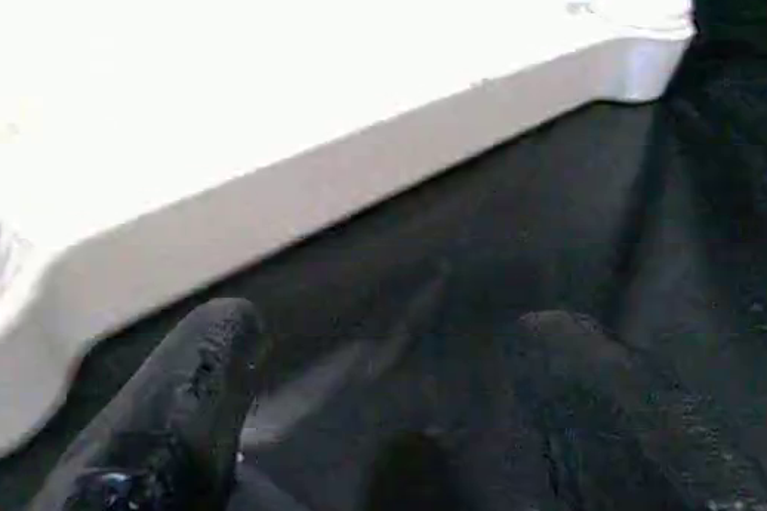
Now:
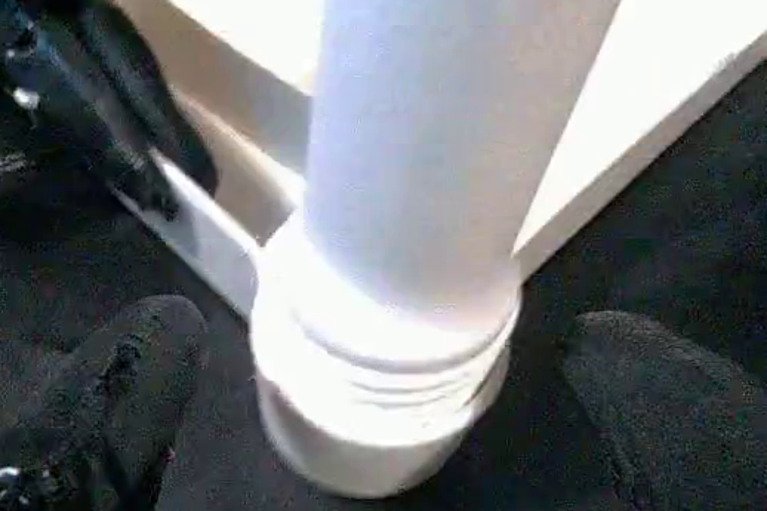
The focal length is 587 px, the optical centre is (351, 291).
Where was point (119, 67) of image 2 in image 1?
out of view
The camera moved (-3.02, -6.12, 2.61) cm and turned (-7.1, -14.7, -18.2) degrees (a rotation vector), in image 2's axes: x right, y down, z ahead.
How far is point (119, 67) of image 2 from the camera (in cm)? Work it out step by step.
Same point in image 1: out of view, so can't triangulate
Estimated depth ≈ 18.3 cm
